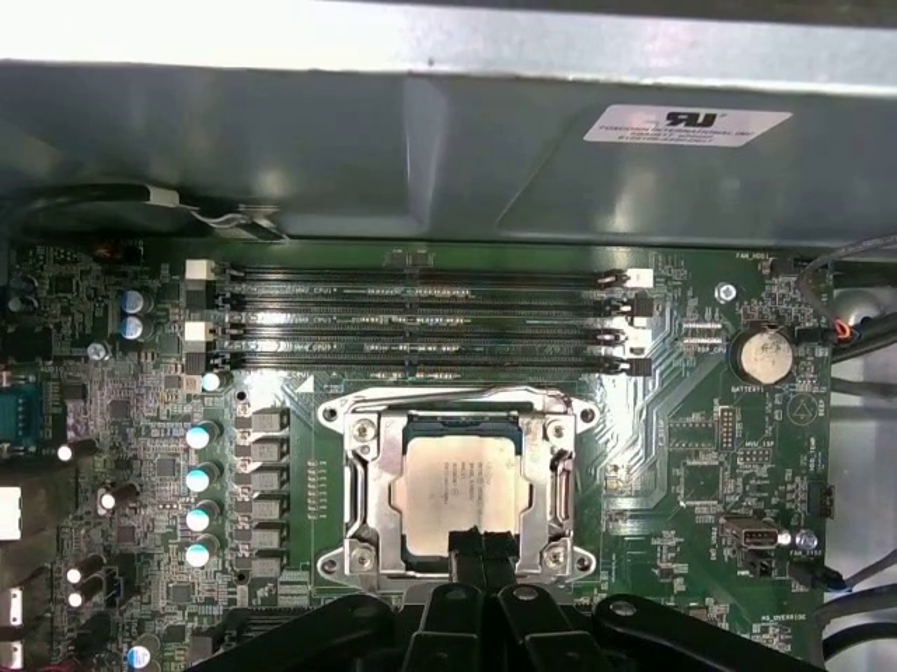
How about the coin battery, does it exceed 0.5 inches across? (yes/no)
Yes.

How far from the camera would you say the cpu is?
7.8 inches.

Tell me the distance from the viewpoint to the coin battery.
8.1 inches.

